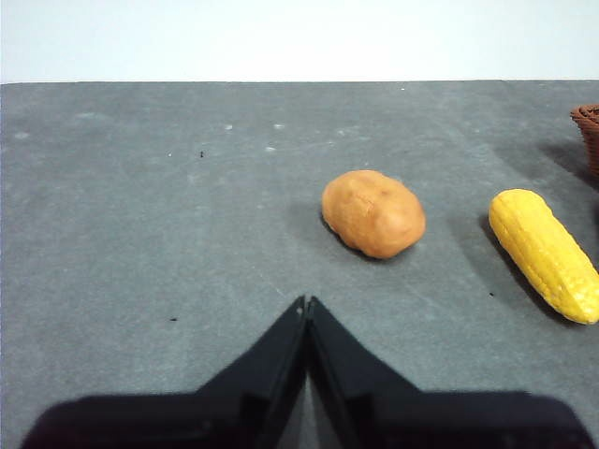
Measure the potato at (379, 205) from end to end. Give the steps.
Actual span ≈ 6.3 cm
Edges: (343, 242), (402, 183)
Span in the image = sqrt((402 - 343)^2 + (242 - 183)^2) = 83 px
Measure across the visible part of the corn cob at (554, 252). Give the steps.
Actual span ≈ 4.2 cm
Edges: (524, 275), (573, 238)
Span in the image = sqrt((573 - 524)^2 + (275 - 238)^2) = 61 px
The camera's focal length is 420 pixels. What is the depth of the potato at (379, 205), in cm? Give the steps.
Depth = focal length * actual span / span in the image = 420 * 6.3 / 83 = 31.9 cm
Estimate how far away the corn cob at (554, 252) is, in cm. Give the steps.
Depth = focal length * actual span / span in the image = 420 * 4.2 / 61 = 28.9 cm
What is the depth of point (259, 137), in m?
0.518
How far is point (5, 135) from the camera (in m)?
0.495
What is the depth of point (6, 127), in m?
0.514
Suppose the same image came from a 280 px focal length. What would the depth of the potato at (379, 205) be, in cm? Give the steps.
Depth = focal length * actual span / span in the image = 280 * 6.3 / 83 = 21.3 cm
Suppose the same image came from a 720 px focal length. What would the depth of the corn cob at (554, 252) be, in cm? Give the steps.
Depth = focal length * actual span / span in the image = 720 * 4.2 / 61 = 49.6 cm
